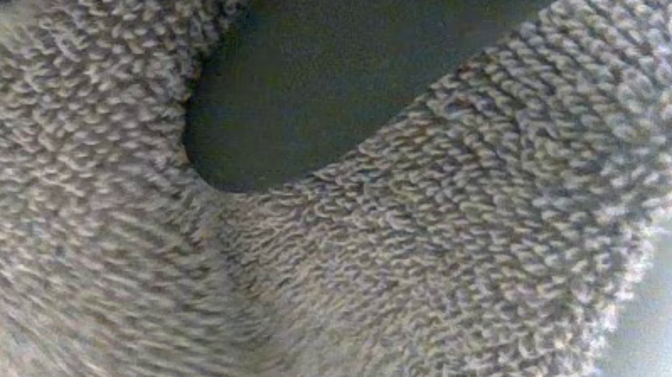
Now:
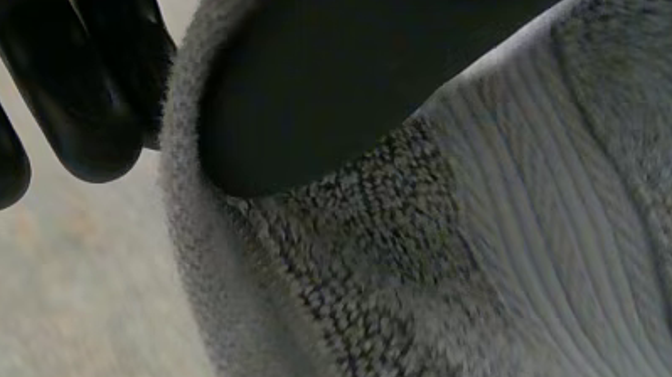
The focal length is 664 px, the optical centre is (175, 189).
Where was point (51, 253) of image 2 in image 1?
out of view
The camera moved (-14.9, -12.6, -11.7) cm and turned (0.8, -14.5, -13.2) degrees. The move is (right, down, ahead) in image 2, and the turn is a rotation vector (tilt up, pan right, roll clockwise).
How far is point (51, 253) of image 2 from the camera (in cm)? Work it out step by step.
Match in image 1: out of view, so can't triangulate
Estimated depth ≈ 69.0 cm
